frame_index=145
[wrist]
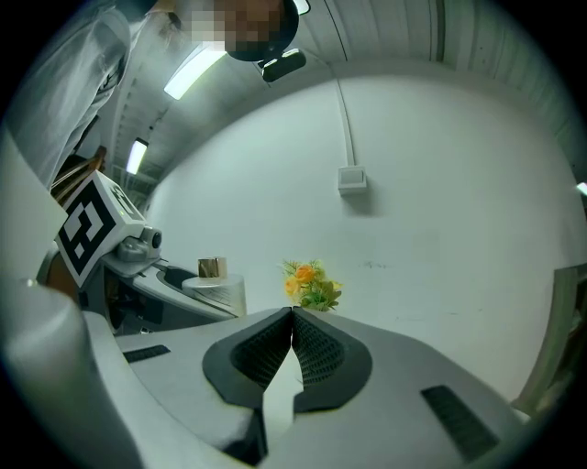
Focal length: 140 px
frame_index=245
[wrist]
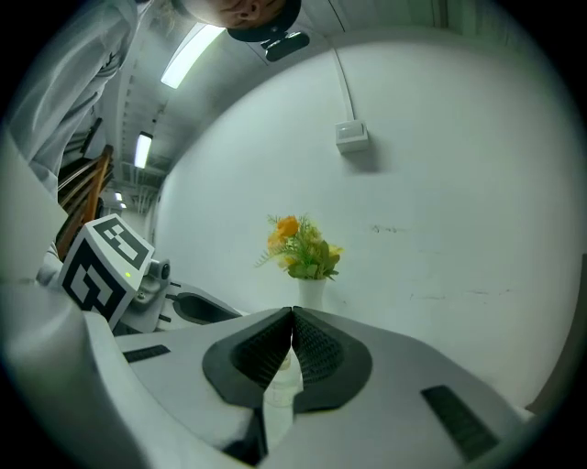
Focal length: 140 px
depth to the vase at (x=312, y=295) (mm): 235
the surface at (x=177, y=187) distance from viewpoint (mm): 1224
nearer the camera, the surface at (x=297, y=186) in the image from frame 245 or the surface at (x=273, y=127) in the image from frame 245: surface at (x=297, y=186) in the image from frame 245
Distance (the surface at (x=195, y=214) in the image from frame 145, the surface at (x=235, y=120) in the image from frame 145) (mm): 800
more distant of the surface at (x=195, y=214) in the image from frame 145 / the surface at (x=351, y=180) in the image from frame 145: surface at (x=195, y=214) in the image from frame 145
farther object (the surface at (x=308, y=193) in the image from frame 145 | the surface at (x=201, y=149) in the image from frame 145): surface at (x=201, y=149) in the image from frame 145
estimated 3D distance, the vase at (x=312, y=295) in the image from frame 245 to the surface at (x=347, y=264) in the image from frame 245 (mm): 137
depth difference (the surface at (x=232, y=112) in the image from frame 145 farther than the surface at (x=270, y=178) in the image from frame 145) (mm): 401
